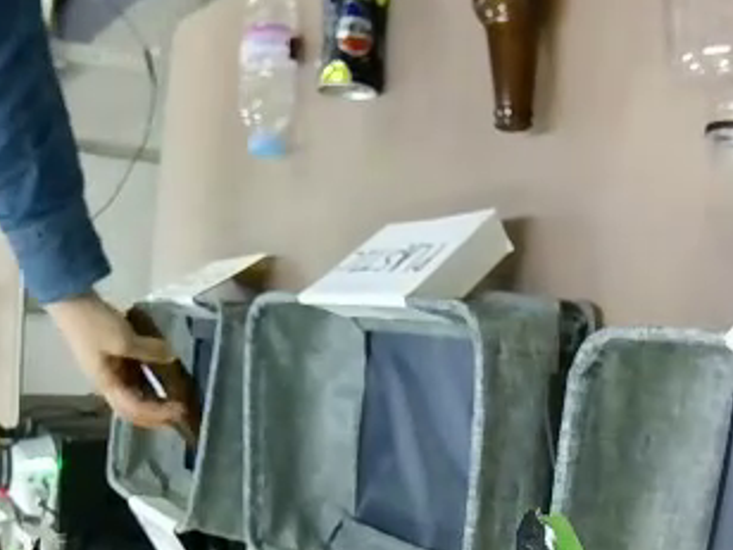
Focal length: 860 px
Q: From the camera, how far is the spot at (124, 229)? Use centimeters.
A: 314.7
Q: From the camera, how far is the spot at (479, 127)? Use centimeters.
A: 63.5
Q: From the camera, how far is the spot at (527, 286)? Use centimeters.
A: 58.4
